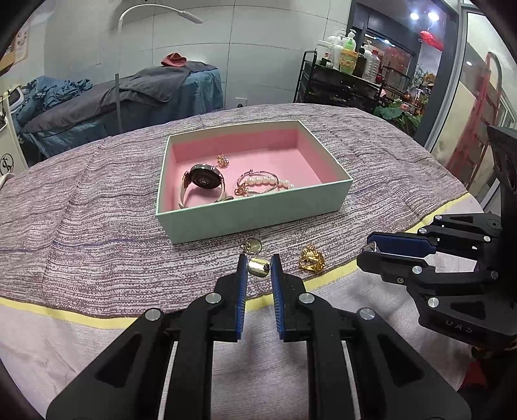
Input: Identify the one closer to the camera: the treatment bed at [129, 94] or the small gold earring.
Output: The small gold earring sits closer.
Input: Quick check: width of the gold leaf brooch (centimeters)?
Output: Looks like 2.5 cm.
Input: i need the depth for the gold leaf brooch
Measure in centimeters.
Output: 18.1 cm or so.
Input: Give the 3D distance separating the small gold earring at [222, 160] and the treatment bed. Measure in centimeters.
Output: Just about 65.7 cm.
